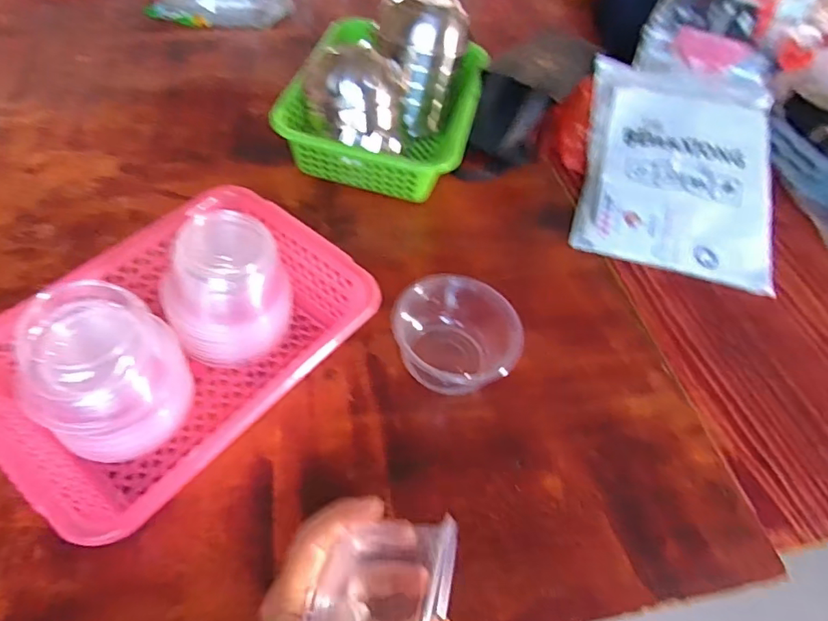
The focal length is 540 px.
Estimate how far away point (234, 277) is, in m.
0.446
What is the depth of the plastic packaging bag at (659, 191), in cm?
67.3
